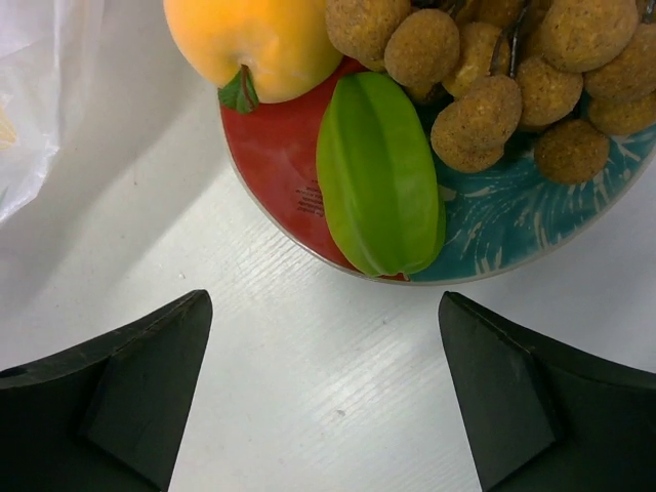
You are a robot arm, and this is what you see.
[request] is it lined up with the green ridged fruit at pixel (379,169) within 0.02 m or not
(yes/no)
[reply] no
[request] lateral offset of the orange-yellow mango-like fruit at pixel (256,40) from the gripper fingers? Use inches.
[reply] left 1.0 in
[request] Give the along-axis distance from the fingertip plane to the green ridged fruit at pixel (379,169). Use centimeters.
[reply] 3.9 cm
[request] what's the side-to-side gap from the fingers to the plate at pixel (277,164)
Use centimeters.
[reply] left 2.5 cm
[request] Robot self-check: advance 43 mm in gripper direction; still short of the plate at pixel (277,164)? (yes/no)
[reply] yes
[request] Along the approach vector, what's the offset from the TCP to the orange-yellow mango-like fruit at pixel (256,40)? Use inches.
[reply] 2.6 in
